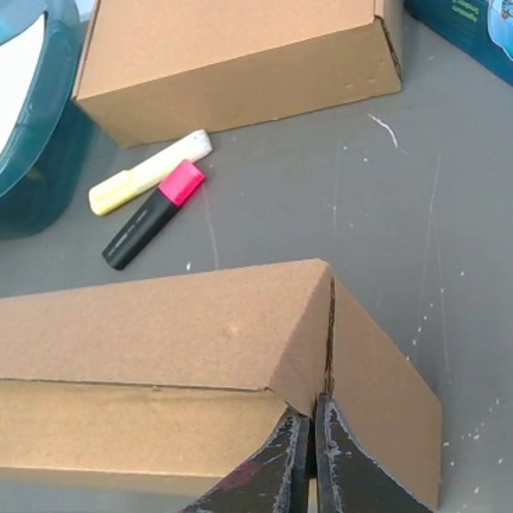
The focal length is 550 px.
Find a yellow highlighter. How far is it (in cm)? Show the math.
Pixel: (120, 188)
Opposite edges: (90, 205), (209, 139)
Apparent size = √((209 − 90)² + (205 − 139)²) = 136 px
True size ≈ 11.7 cm
Distance = focal length × true size ÷ apparent size = 550 × 11.7 ÷ 136 = 47.3 cm
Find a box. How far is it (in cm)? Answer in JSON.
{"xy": [179, 66], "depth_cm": 40.6}
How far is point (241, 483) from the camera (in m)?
0.090
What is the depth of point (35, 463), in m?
0.184
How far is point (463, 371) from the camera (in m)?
0.323
